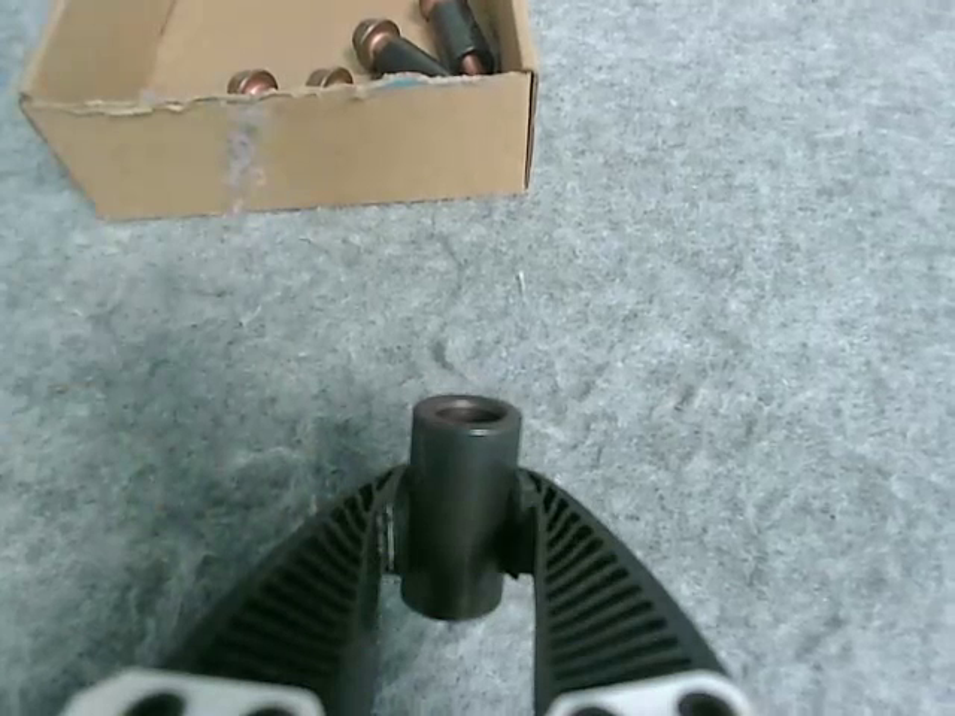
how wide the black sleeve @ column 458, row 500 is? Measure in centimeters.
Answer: 2.1 centimeters
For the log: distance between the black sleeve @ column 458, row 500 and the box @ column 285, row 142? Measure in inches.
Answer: 5.8 inches
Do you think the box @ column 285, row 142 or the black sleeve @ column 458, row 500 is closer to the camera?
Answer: the black sleeve
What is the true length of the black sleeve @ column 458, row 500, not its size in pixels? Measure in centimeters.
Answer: 3.9 centimeters
